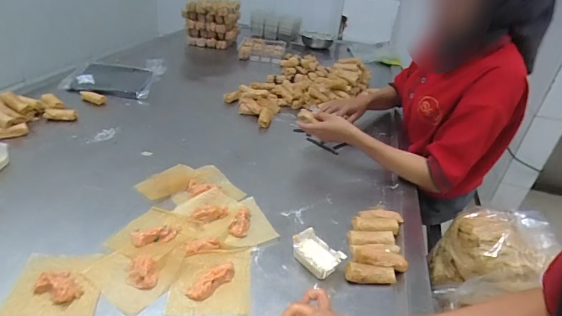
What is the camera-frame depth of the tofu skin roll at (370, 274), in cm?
54.2
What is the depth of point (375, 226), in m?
0.622
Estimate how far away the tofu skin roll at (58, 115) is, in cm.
86.7
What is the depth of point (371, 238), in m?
0.594
